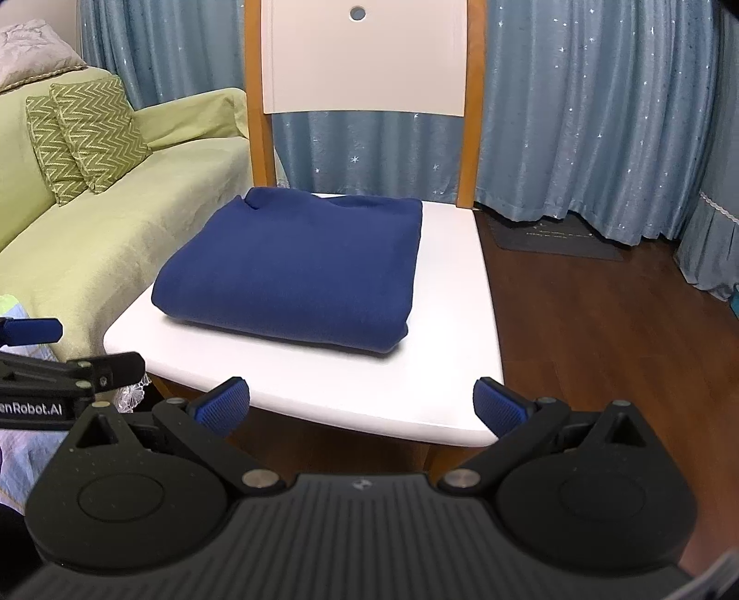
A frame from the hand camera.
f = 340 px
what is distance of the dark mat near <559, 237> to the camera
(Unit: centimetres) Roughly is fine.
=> 140 cm
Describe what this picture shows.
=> A black gripper faces a white chair with a folded navy cloth on its seat, with a light green sofa to the left, blue curtains behind and a dark wood floor.
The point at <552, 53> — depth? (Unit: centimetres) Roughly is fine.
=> 95 cm
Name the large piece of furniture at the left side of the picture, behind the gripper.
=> It is a light green sofa.
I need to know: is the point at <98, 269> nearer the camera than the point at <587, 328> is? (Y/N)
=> Y
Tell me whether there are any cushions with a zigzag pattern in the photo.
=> Yes, there are zigzag-patterned cushions.
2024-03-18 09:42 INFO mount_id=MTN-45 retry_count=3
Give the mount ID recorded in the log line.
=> The mount ID is MTN-45.
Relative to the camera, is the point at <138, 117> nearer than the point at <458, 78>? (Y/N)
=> N
